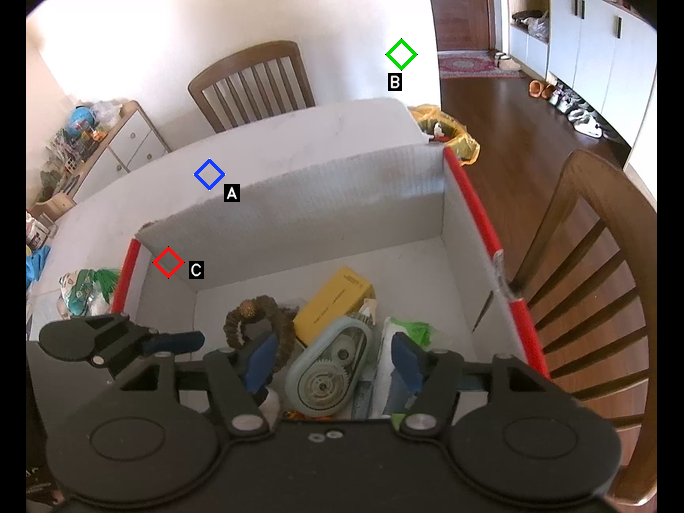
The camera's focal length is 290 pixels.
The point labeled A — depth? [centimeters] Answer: 43.0
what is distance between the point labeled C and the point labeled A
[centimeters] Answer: 23.3
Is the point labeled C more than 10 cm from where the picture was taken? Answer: Yes
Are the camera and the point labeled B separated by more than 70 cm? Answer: Yes
